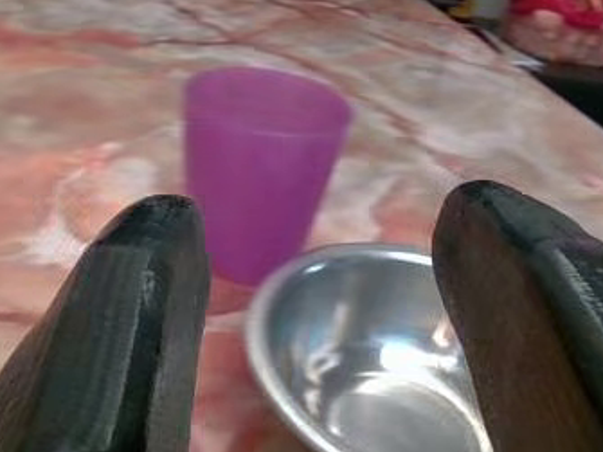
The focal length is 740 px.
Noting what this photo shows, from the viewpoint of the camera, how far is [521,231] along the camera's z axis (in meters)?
0.081

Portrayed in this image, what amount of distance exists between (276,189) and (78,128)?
193mm

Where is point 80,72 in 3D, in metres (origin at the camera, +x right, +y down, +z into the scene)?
(-0.157, -0.109, 0.511)

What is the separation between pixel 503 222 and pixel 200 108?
0.226m

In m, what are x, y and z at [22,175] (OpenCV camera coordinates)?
(-0.144, -0.026, 0.373)

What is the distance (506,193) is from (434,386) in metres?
0.201

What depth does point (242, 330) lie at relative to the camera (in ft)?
0.964

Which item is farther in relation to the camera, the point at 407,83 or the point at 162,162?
the point at 407,83

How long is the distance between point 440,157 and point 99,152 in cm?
21.7

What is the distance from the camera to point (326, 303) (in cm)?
27.4

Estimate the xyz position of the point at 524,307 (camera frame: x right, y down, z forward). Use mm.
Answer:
(22, 8, 76)

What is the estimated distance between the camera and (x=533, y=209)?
0.282 feet

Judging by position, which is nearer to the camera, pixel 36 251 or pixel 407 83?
pixel 36 251

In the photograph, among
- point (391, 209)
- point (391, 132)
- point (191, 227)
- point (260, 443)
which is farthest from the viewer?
point (391, 132)

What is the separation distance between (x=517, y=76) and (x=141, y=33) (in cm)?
34.8

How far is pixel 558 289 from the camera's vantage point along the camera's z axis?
7.1 cm

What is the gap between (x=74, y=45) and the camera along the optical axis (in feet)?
1.845

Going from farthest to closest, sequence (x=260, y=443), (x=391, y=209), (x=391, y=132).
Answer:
(x=391, y=132), (x=391, y=209), (x=260, y=443)

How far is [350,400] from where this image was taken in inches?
10.63

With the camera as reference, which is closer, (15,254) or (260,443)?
(260,443)

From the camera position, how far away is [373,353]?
11.09 inches

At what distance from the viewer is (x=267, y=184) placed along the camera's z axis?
286mm

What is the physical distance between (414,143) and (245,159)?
0.242 m
